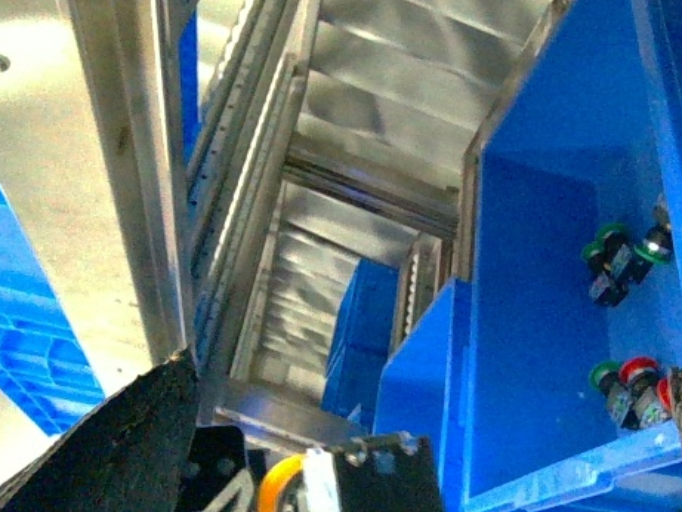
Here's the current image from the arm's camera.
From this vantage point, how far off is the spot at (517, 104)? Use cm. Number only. 70.3
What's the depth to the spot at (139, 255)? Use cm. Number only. 41.3
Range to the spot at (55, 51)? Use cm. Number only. 25.3
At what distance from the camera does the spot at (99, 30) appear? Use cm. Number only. 25.6
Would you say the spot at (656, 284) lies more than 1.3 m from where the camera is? No
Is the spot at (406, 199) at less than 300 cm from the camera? Yes
